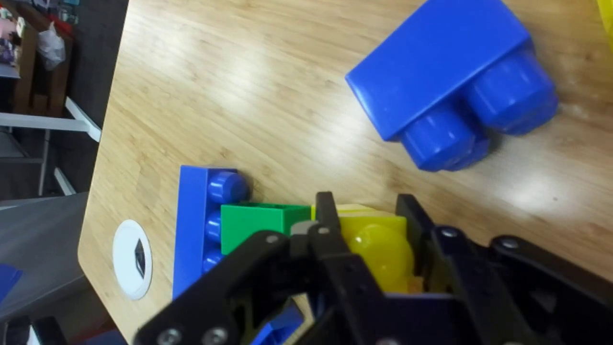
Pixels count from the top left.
**Question:** What's the range from the camera to the green brick at pixel (254,223) (centimetres)?
**Answer:** I'd estimate 24 cm.

**Question:** camera to the two-by-two blue brick at pixel (440,62) distance pls
Answer in centimetres.
**Answer:** I'd estimate 14 cm.

**Question:** At what distance from the camera does the yellow brick at pixel (378,249) appear (centimetres)?
**Answer:** 14 cm from the camera.

**Question:** What is the distance between the camera and the studded blue brick at pixel (191,225) (centimetres)?
**Answer:** The camera is 28 cm from the studded blue brick at pixel (191,225).

